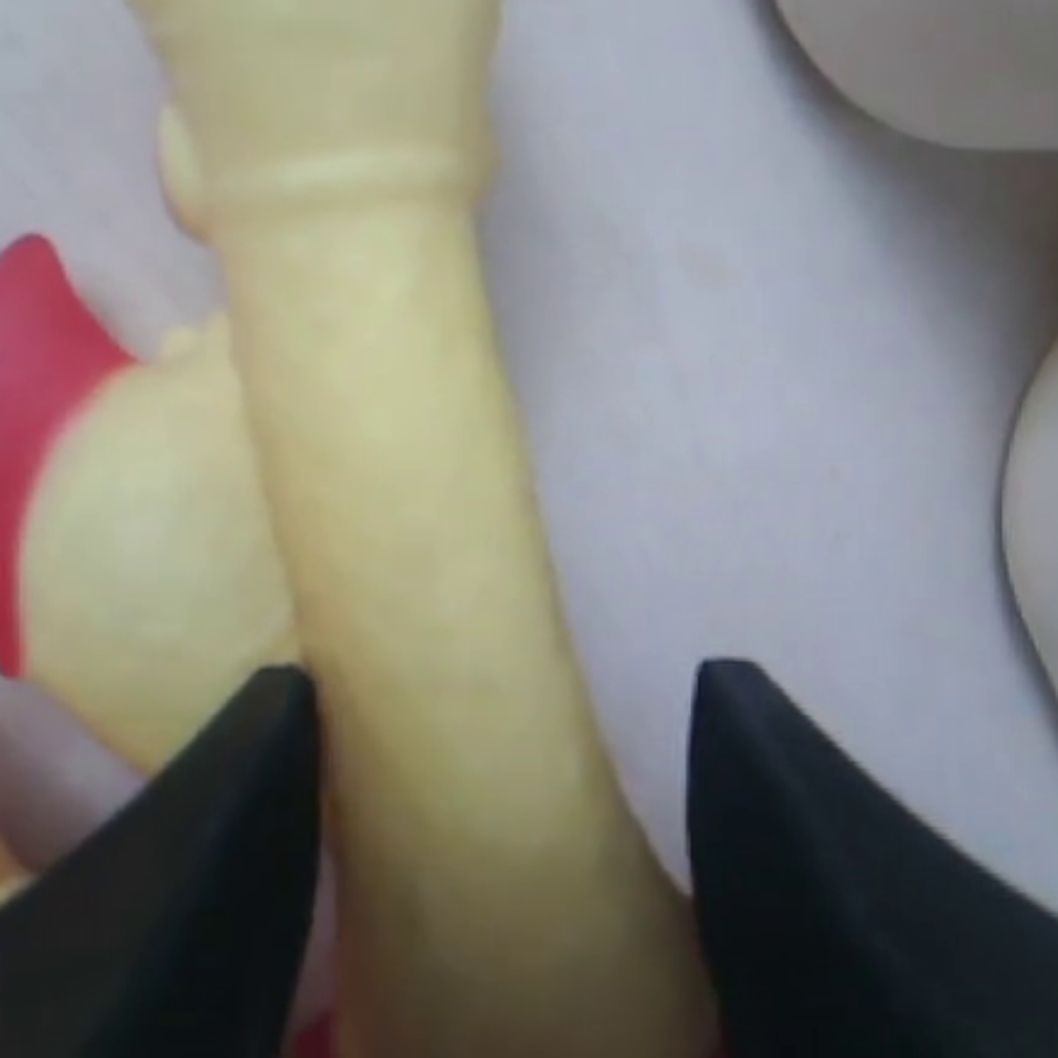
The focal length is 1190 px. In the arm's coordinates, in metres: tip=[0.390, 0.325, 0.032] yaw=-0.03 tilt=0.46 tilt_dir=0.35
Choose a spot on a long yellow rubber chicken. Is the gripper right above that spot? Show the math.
Long yellow rubber chicken: pixel (516, 930)
Where the gripper would land: (499, 749)
Gap right in the picture ≈ -0.006 m
Gap up in the picture ≈ -0.007 m
Picture right, in the arm's axes = (cos(yaw), sin(yaw)) = (cos(-0.03), sin(-0.03)) = (1.000, -0.030)
Picture up, in the arm's axes = (-sin(yaw), cos(yaw)) = (0.030, 1.000)
Move = gap right × picture right + gap up × picture up = -0.006 × (1.000, -0.030) + (-0.007) × (0.030, 1.000) = (-0.006, -0.007) m
Goal = tip + move = (0.390, 0.325) + (-0.006, -0.007) = (0.384, 0.318) m
Length of the move = √((-0.006)² + (-0.007)²) = 0.009 m
Lined up (within 0.02 m)? 0.009 < 0.02, so yes
